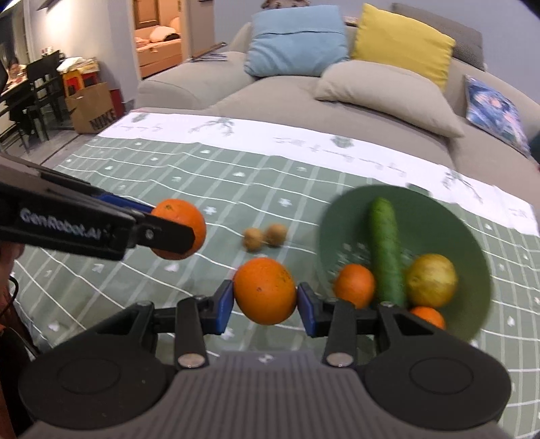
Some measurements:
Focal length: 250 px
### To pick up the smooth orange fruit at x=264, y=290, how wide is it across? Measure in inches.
Something like 1.3 inches.

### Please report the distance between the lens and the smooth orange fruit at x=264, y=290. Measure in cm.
I'd estimate 12.8 centimeters.

